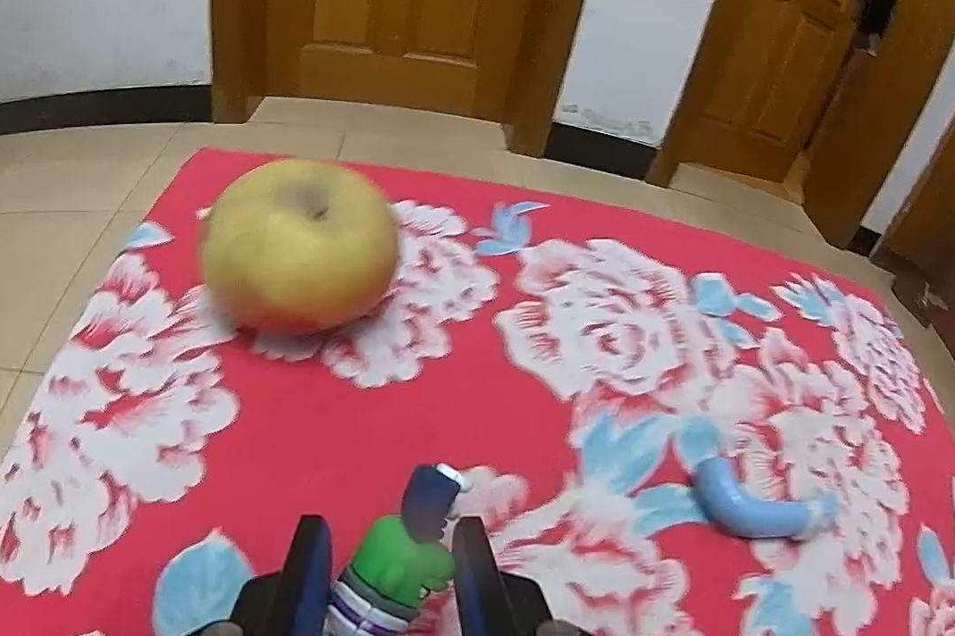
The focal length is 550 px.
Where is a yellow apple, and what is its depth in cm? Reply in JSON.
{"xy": [302, 238], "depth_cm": 17.7}
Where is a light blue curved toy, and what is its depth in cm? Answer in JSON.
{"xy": [724, 500], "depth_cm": 18.1}
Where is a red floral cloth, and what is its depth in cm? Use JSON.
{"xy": [549, 347], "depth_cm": 23.4}
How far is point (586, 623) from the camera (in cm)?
15.9
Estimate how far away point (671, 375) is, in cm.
23.3
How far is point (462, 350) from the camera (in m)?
0.226
